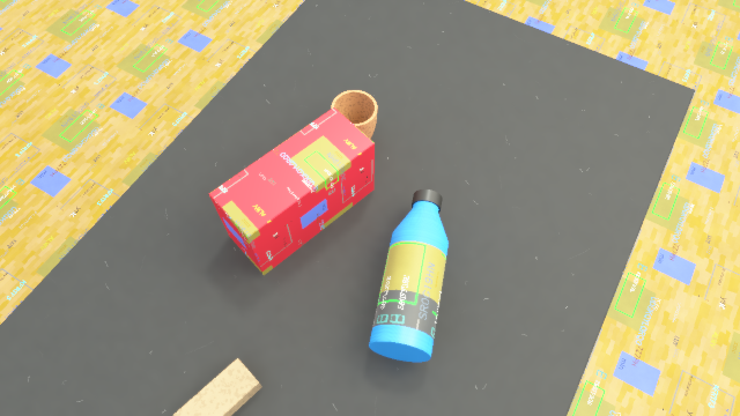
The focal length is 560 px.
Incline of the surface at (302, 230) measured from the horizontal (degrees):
90°
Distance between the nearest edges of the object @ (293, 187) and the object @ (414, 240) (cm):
4.6 centimeters
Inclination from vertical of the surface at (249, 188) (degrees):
90°
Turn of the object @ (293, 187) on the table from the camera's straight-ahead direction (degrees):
47°
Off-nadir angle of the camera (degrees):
29°
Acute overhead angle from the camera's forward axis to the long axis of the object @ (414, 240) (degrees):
12°
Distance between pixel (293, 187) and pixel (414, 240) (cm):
12.3 centimeters
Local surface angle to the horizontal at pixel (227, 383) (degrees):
0°
